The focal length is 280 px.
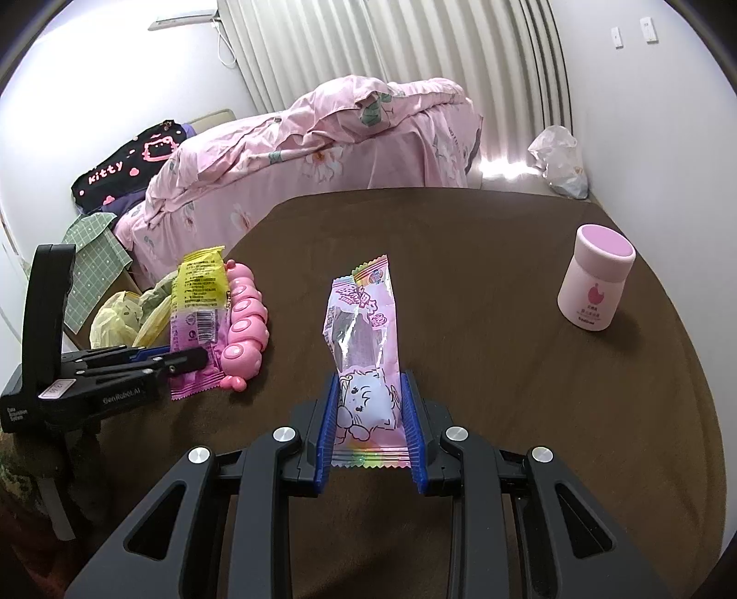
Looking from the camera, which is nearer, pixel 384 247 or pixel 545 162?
pixel 384 247

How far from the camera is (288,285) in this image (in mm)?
273

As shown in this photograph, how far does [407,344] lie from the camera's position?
19.6cm

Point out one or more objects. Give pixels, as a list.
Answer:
- crumpled clear plastic bag [559, 159]

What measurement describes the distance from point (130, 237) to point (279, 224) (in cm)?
143.7

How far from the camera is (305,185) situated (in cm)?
55.2

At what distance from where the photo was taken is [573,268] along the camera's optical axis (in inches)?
6.68

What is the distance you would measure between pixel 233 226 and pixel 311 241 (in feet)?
1.74

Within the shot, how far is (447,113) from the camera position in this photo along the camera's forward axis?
2.110ft

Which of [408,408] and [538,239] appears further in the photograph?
[538,239]

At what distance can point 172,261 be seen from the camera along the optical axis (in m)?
1.05

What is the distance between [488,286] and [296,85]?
2714mm

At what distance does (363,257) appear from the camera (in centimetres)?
28.9

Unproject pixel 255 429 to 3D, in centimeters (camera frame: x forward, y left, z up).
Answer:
(16.1, 7.3, -7.6)

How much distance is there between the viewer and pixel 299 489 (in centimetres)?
6.4

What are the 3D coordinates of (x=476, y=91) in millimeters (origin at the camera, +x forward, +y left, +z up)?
(1500, -779, 1582)

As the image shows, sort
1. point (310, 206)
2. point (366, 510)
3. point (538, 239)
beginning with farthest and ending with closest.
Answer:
point (310, 206) → point (538, 239) → point (366, 510)

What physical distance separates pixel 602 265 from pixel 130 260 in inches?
72.84
